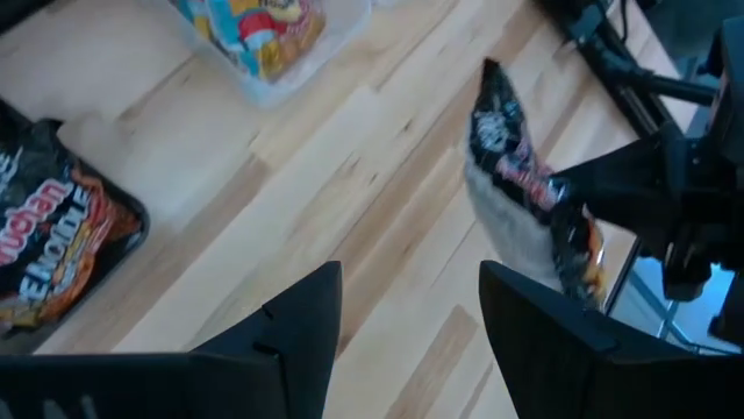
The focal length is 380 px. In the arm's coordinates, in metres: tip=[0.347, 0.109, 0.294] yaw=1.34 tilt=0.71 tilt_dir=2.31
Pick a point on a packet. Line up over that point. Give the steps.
Packet: pixel (505, 161)
Where the gripper would land: (255, 291)
Offset right in the picture ≈ 0.095 m
Offset up in the picture ≈ 0.069 m
Picture right, in the arm's axes = (cos(yaw), sin(yaw)) = (cos(1.34), sin(1.34)) = (0.229, 0.973)
Picture up, in the arm's axes = (-sin(yaw), cos(yaw)) = (-0.973, 0.229)
Move = offset right × picture right + offset up × picture up = 0.095 × (0.229, 0.973) + 0.069 × (-0.973, 0.229) = (-0.045, 0.108) m
New position = tip + move = (0.347, 0.109) + (-0.045, 0.108) = (0.302, 0.217) m
Distance to move = √((-0.045)² + 0.108²) = 0.117 m
Lined up to begin with (within 0.02 m)? 0.117 ≥ 0.02, so no
